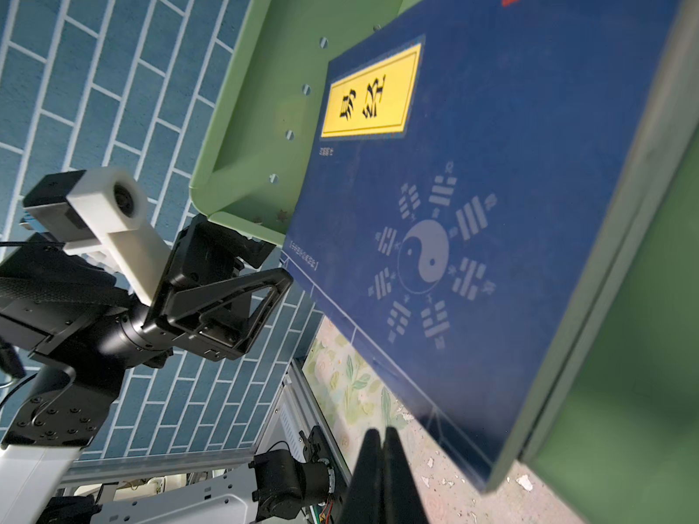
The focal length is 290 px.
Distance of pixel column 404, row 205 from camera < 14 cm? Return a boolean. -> True
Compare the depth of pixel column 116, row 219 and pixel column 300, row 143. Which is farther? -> Pixel column 300, row 143.
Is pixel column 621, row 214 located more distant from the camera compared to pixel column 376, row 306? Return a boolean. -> False
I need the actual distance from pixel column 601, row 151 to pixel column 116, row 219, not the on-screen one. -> It's about 22.3 cm.
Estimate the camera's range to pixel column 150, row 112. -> Pixel column 150, row 112 sits about 53.2 cm away.
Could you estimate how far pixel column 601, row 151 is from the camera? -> 5.7 cm, roughly.
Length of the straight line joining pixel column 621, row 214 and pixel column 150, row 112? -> approx 64.7 cm
